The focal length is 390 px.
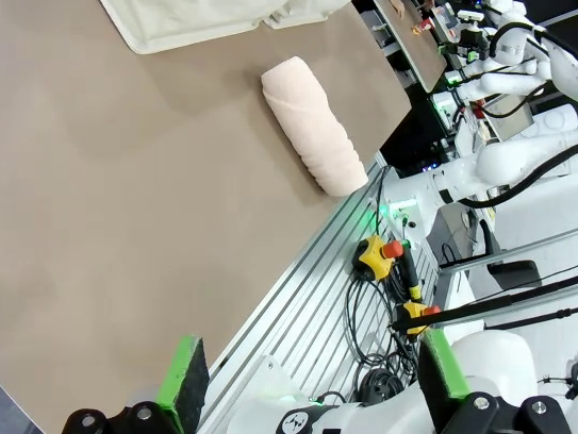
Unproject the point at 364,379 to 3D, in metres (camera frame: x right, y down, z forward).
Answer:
(0.159, 0.344, 0.760)

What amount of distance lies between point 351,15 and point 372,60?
0.16m

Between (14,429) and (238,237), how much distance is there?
2.896 ft

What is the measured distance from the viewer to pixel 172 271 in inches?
14.04

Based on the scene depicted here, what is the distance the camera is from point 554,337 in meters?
2.40

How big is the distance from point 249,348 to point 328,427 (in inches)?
7.98

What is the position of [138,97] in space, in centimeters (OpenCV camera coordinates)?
(-16.3, -13.0, 38.5)

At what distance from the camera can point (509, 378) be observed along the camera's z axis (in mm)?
309

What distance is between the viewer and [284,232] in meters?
0.50

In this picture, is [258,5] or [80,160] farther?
[258,5]

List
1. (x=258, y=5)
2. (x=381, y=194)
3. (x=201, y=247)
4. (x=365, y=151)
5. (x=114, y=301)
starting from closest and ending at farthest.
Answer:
(x=114, y=301), (x=201, y=247), (x=258, y=5), (x=365, y=151), (x=381, y=194)

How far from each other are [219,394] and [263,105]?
417mm

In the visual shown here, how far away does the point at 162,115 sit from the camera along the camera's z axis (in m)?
0.40

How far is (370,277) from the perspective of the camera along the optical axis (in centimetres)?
86.6

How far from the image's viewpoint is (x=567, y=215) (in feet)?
10.17

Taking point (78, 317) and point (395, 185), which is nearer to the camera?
point (78, 317)

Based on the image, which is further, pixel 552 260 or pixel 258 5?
pixel 552 260

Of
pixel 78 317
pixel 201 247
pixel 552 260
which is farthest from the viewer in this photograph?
pixel 552 260

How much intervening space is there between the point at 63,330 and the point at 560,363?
3111 mm

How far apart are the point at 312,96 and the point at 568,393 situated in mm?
1409

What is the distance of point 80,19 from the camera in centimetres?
34.6

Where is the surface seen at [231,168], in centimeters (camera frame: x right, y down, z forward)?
(-6.9, -5.9, 46.1)

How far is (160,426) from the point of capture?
87 mm
